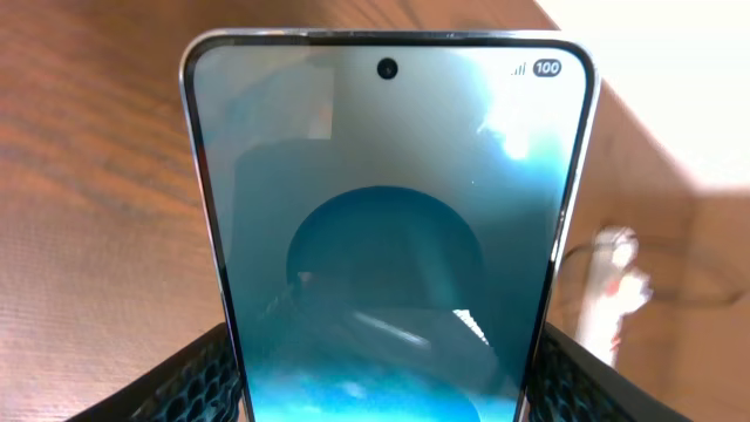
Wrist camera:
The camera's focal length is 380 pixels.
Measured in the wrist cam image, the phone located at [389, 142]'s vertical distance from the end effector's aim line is 53 millimeters up.
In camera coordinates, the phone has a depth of 68 millimeters.
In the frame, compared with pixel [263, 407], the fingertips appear higher.
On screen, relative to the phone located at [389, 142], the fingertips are lower.
